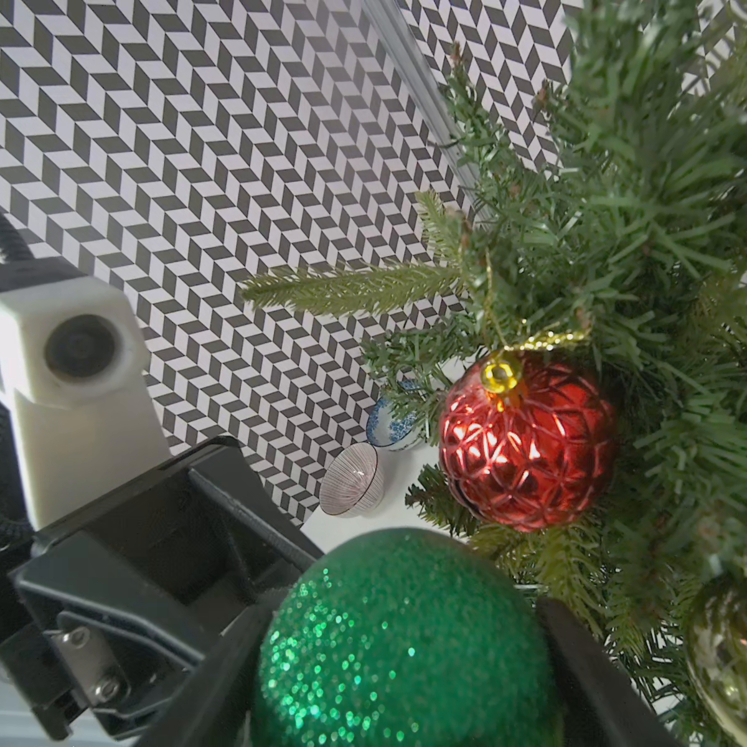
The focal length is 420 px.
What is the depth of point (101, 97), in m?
0.504
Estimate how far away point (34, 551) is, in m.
0.136
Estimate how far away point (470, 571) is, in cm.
7.7
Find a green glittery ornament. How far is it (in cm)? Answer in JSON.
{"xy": [403, 649], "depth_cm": 6.7}
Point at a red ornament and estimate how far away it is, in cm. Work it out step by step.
Position in the image: (528, 429)
Opposite edges: (503, 524), (550, 362)
Size in pixels = √((550 - 503)² + (524 - 362)²) = 169 px
True size ≈ 4.8 cm
Distance from the camera = focal length · true size / size in pixels = 420 · 4.8 / 169 = 11.9 cm
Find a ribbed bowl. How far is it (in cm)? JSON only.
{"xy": [353, 480], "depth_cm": 66.1}
